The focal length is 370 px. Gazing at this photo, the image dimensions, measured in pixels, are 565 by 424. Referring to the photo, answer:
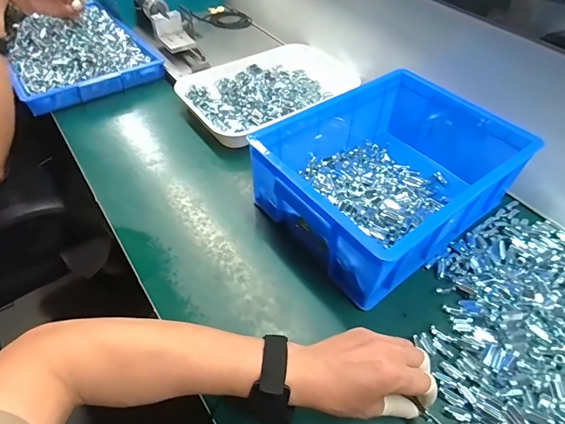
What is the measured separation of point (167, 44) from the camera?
2.751 ft

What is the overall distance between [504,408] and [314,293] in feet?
0.790

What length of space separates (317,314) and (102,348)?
0.255 metres

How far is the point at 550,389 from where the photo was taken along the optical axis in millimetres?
393

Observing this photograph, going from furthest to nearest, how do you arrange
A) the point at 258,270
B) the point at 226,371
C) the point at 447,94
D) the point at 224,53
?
the point at 224,53 → the point at 447,94 → the point at 258,270 → the point at 226,371

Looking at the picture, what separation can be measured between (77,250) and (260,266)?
2.000 ft

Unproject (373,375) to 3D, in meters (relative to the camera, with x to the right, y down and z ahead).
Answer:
(0.082, 0.147, 0.331)

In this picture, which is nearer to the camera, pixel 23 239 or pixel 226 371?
pixel 226 371

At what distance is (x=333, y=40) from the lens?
0.866m

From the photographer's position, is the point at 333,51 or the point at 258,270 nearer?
the point at 258,270

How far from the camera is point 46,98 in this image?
71.5 cm

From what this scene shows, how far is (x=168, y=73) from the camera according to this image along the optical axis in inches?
32.37

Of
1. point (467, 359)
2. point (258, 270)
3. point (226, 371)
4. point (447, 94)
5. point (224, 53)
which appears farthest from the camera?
point (224, 53)

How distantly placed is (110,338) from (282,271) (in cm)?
25.3

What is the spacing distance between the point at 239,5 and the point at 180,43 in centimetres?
28.7

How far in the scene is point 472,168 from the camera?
1.970 ft

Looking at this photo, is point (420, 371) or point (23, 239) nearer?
point (420, 371)

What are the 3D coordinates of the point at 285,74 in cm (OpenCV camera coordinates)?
(0.7, -31.3, 83.4)

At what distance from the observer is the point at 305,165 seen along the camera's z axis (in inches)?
23.45

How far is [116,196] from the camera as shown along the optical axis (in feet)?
1.982

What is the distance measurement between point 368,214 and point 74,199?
2.280ft

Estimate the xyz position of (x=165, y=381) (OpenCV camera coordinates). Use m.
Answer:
(-0.101, 0.147, 0.319)

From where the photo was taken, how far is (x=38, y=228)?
2.719 feet
